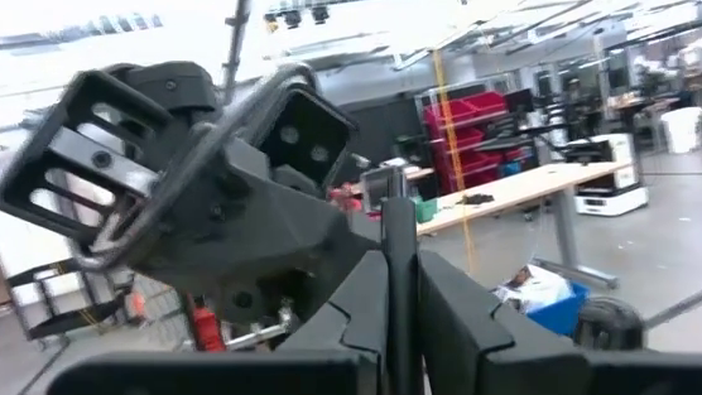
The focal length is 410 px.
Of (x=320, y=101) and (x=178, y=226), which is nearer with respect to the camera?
(x=178, y=226)

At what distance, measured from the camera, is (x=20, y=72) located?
3790 mm

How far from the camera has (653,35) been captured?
488.4 cm

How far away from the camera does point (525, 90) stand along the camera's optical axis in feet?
14.264

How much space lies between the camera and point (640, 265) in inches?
108.16

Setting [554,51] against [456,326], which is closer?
[456,326]

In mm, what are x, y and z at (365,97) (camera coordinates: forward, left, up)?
(5036, -180, 1228)

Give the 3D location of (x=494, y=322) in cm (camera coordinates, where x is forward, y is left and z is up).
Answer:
(6.6, -2.3, -2.0)

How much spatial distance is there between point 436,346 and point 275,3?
4.451 metres

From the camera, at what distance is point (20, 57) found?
3.653 metres

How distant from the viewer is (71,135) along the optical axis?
14.3 centimetres

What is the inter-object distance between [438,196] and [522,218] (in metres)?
1.015

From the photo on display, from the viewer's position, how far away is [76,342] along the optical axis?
13.065ft

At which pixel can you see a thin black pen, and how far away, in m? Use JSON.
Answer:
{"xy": [397, 227], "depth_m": 0.104}

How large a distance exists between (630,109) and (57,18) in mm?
5290

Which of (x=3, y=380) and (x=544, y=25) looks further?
(x=544, y=25)

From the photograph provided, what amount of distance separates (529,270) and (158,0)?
356.0cm

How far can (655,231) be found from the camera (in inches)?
125.74
